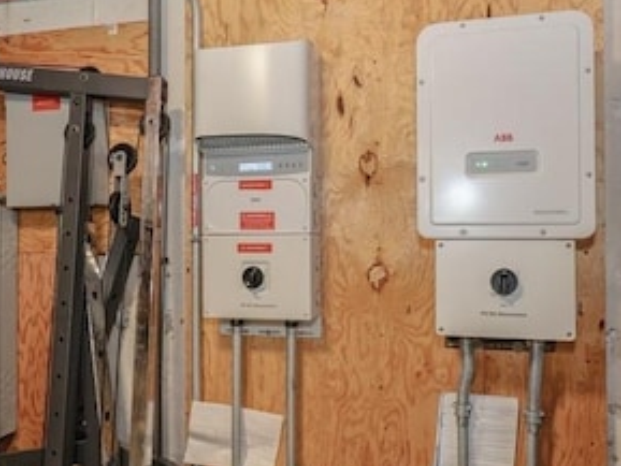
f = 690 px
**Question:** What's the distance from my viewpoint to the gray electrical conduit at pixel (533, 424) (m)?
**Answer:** Approximately 1.497 meters.

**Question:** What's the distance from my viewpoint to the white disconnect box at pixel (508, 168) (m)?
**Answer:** Approximately 1.468 meters.

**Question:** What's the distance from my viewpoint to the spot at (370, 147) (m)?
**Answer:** Approximately 1.685 meters.

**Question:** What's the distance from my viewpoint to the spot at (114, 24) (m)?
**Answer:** Approximately 1.868 meters.

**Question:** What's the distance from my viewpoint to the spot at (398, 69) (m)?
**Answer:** Approximately 1.670 meters.

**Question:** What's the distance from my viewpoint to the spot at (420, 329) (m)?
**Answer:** Approximately 1.660 meters.

